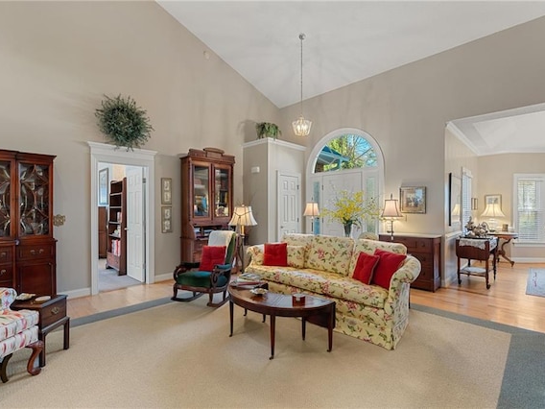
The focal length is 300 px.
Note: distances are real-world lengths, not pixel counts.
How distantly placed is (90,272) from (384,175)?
5.49m

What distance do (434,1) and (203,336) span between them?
518cm

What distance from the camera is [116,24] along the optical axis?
16.0ft

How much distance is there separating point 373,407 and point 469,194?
676 cm

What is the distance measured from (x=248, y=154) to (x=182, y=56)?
235 centimetres

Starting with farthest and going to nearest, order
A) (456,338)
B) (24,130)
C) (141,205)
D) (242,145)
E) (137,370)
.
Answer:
(242,145) > (141,205) > (24,130) > (456,338) > (137,370)

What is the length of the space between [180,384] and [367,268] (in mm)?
2218

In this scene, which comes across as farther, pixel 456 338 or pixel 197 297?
pixel 197 297

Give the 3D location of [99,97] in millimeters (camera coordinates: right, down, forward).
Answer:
(-2793, -1724, 4759)

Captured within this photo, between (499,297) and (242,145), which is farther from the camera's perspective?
(242,145)

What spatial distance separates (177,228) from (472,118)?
18.0 feet

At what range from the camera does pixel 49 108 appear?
4.29 metres

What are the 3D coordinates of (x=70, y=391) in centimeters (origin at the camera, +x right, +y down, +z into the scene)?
(-153, 141, 223)

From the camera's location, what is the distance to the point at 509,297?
4.77 meters

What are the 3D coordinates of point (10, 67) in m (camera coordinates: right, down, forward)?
(-3.54, -1.84, 3.95)

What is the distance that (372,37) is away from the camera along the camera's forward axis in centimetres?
503

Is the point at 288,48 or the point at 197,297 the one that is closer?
the point at 197,297

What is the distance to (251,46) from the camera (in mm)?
5811

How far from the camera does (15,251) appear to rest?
147 inches

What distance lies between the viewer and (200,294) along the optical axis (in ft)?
15.4

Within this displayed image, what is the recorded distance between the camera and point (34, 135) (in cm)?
417

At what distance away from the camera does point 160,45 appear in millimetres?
5442

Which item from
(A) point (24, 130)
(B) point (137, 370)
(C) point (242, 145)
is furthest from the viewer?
(C) point (242, 145)
